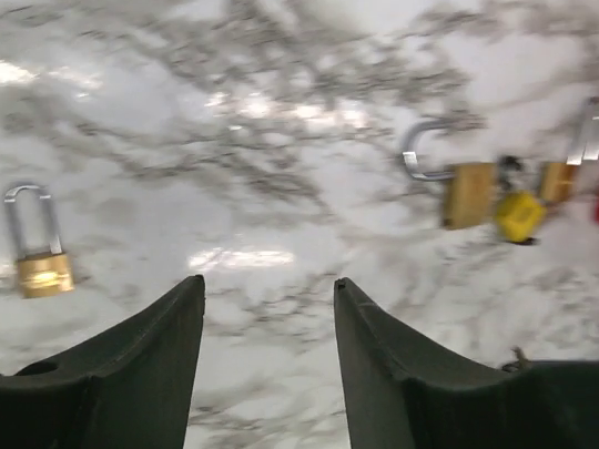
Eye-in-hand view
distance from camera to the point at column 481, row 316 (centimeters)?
~53.7 centimetres
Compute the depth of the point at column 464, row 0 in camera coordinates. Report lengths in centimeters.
~39.6 centimetres
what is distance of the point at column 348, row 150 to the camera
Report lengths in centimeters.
~37.5 centimetres
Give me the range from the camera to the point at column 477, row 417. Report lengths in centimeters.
~4.3 centimetres
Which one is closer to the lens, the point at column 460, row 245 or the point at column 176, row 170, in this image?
the point at column 176, row 170
